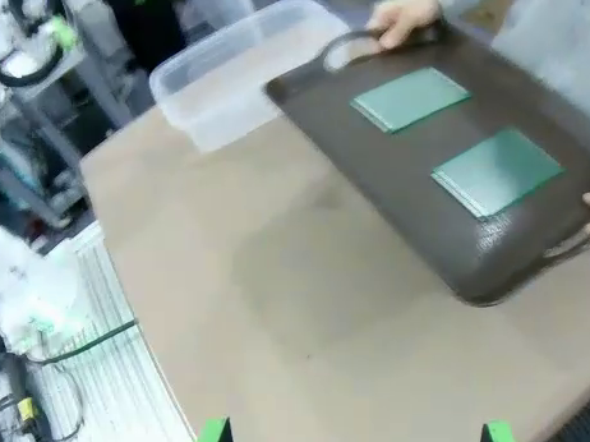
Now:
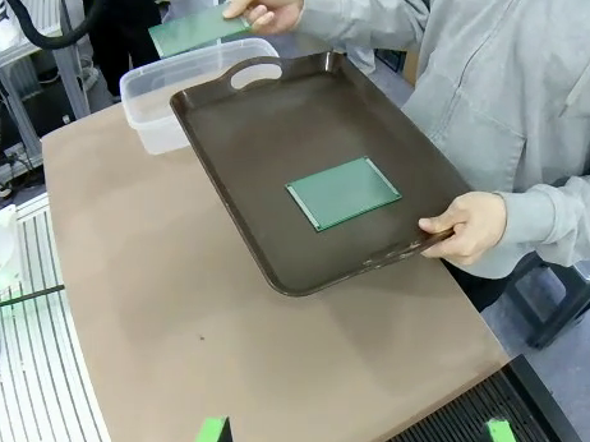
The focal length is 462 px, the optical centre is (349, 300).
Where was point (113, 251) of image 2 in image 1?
[185, 272]
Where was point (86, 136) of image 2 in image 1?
[128, 148]
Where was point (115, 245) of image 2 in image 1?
[187, 266]
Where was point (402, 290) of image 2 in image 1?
hidden
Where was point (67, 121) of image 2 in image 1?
[107, 137]
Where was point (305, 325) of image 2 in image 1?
[428, 319]
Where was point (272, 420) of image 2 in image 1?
[409, 440]
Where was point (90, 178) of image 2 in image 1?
[142, 195]
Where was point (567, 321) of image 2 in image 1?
out of view
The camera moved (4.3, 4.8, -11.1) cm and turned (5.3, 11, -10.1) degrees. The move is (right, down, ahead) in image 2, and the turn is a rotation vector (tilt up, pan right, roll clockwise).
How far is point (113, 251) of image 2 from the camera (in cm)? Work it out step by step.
Same point in image 1: (185, 272)
Lens distortion: too large to triangulate
Estimated depth ≈ 71.7 cm
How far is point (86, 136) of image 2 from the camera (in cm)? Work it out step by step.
Same point in image 1: (128, 148)
Lens distortion: too large to triangulate
Estimated depth ≈ 83.5 cm
